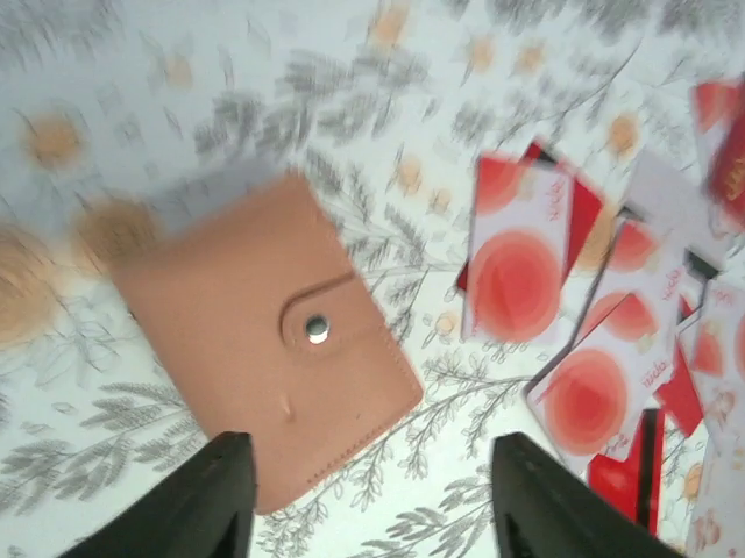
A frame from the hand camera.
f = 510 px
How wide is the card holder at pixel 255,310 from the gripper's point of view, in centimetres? I'd estimate 8 centimetres.
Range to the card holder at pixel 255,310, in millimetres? It's roughly 182 millimetres from the lens.
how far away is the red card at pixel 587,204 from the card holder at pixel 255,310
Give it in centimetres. That's roughly 18 centimetres.
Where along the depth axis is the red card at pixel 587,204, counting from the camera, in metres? Depth: 0.26 metres.
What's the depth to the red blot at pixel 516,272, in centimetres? Around 24 centimetres.
